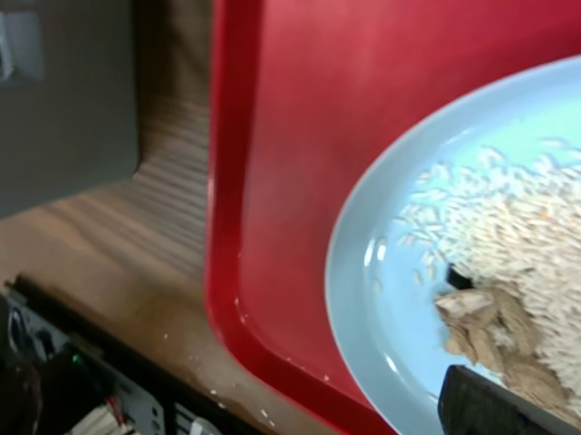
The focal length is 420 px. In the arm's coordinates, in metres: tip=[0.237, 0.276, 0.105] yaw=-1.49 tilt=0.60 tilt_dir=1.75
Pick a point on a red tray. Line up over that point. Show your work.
Red tray: pixel (336, 70)
Going straight down, the gripper lands at: (386, 216)
Error right in the picture ≈ -0.032 m
Error up in the picture ≈ 0.054 m
Picture right, in the arm's axes = (cos(yaw), sin(yaw)) = (cos(-1.49), sin(-1.49)) = (0.081, -0.997)
Picture up, in the arm's axes = (-sin(yaw), cos(yaw)) = (0.997, 0.081)
Move = error right × picture right + error up × picture up = -0.032 × (0.081, -0.997) + 0.054 × (0.997, 0.081) = (0.051, 0.036) m
New position = tip + move = (0.237, 0.276) + (0.051, 0.036) = (0.288, 0.312) m
Length of the move = √(0.051² + 0.036²) = 0.062 m
Lined up to begin with (within 0.02 m)? 0.062 ≥ 0.02, so no
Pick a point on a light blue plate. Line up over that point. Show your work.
Light blue plate: pixel (576, 102)
Going straight down, the gripper lands at: (386, 216)
Error right in the picture ≈ 0.048 m
Error up in the picture ≈ 0.052 m
Picture right, in the arm's axes = (cos(yaw), sin(yaw)) = (cos(-1.49), sin(-1.49)) = (0.081, -0.997)
Picture up, in the arm's axes = (-sin(yaw), cos(yaw)) = (0.997, 0.081)
Move = error right × picture right + error up × picture up = 0.048 × (0.081, -0.997) + 0.052 × (0.997, 0.081) = (0.056, -0.044) m
New position = tip + move = (0.237, 0.276) + (0.056, -0.044) = (0.293, 0.232) m
Length of the move = √(0.056² + (-0.044)²) = 0.071 m
Lined up to begin with (within 0.02 m)? 0.071 ≥ 0.02, so no
